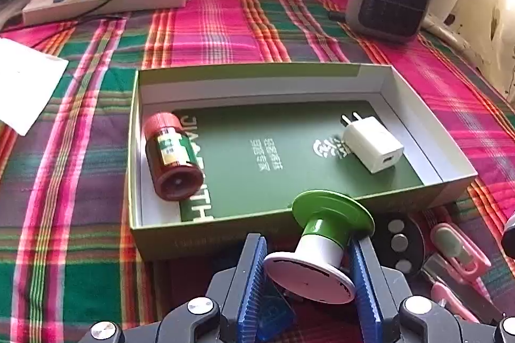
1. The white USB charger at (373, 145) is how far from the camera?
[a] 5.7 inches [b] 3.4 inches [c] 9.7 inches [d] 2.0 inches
c
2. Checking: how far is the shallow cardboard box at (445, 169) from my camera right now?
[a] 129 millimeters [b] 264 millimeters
b
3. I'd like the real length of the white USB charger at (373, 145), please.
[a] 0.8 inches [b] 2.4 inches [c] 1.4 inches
b
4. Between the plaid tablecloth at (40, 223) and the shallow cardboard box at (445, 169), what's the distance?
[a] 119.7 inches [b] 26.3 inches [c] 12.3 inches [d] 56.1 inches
c
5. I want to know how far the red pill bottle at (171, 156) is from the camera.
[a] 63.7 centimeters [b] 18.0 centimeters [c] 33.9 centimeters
b
